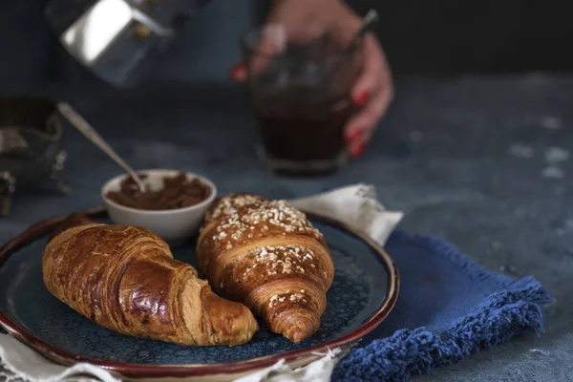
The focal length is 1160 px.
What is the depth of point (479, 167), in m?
0.989
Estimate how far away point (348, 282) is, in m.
0.749
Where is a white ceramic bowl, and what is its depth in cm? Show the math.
Pixel: (163, 218)
Edge pixels: (103, 200), (202, 215)
Span in pixels = sqrt((202 - 103)^2 + (215 - 200)^2) = 100 px
Actual span: about 6.7 cm
Distance from the camera = focal length * actual span / span in pixels = 1160 * 6.7 / 100 = 77.7 cm
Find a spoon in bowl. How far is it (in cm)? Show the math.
Pixel: (97, 140)
Edge pixels: (58, 102), (144, 187)
Span in pixels = sqrt((144 - 58)^2 + (187 - 102)^2) = 121 px
Actual span: about 8.8 cm
Distance from the camera = focal length * actual span / span in pixels = 1160 * 8.8 / 121 = 84.4 cm
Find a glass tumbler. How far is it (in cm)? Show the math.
Pixel: (301, 96)
Edge pixels: (287, 28), (310, 175)
Span in pixels = sqrt((310 - 287)^2 + (175 - 28)^2) = 149 px
Actual span: about 12.1 cm
Distance from the camera = focal length * actual span / span in pixels = 1160 * 12.1 / 149 = 94.2 cm
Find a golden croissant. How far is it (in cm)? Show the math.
Pixel: (139, 286)
Edge pixels: (46, 246), (250, 336)
Span in pixels = sqrt((250 - 46)^2 + (336 - 246)^2) = 223 px
Actual span: about 12.9 cm
Distance from the camera = focal length * actual span / span in pixels = 1160 * 12.9 / 223 = 67.1 cm
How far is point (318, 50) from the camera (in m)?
0.960
